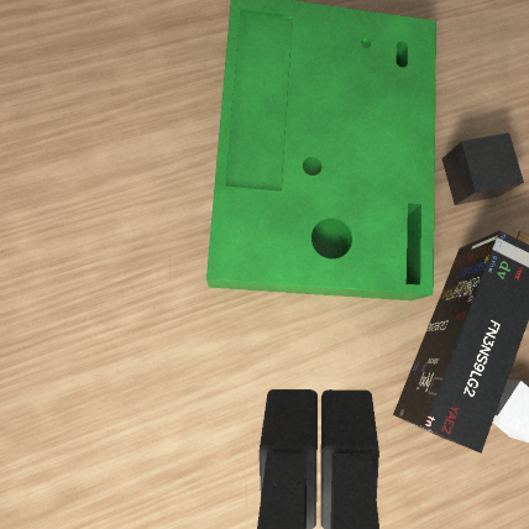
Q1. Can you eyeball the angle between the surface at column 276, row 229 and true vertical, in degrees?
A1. 90°

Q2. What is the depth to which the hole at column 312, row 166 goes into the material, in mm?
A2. 9 millimetres

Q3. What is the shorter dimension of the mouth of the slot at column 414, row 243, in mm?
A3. 11 millimetres

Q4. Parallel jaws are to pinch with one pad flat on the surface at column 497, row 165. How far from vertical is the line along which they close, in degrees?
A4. 0°

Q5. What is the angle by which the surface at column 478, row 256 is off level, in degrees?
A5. 90°

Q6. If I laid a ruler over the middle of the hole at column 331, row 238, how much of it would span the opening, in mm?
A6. 29 millimetres

